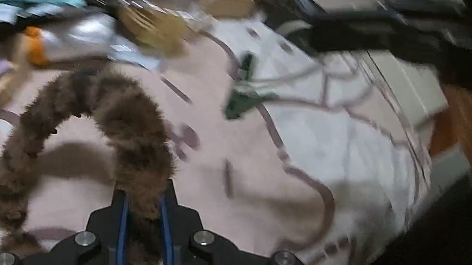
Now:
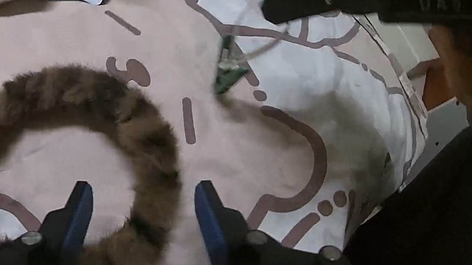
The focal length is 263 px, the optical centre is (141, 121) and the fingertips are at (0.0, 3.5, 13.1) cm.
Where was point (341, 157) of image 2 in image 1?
[347, 208]
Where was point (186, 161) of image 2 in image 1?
[224, 211]
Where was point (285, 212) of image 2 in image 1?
[297, 252]
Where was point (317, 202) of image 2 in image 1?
[324, 244]
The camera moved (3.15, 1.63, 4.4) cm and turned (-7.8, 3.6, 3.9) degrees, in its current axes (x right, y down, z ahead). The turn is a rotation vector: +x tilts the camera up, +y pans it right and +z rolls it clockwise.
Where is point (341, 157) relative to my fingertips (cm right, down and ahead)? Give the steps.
Match in image 1: (347, 208)
Lens distortion: too large to triangulate
Estimated depth ≈ 18.0 cm
Right of the camera ≈ 17.6 cm
Down from the camera ≈ 3.2 cm
Offset = (right, down, depth) - fingertips = (17.6, 3.2, 18.0) - (0.0, 3.5, 13.1) = (17.6, -0.3, 4.9) cm
Would the fingertips close on that exact spot? no
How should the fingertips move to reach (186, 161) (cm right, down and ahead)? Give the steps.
Match in image 1: (224, 211)
Lens distortion: too large to triangulate
Estimated depth ≈ 17.2 cm
Right of the camera = (x - centre x) * depth / focal length = (186 - 141) * 17.2 / 263 = 2.9 cm
Down from the camera = (y - centre y) * depth / focal length = (161 - 121) * 17.2 / 263 = 2.6 cm
Offset = (right, down, depth) - fingertips = (2.9, 2.6, 17.2) - (0.0, 3.5, 13.1) = (2.9, -0.9, 4.1) cm
Would the fingertips close on that exact spot? no
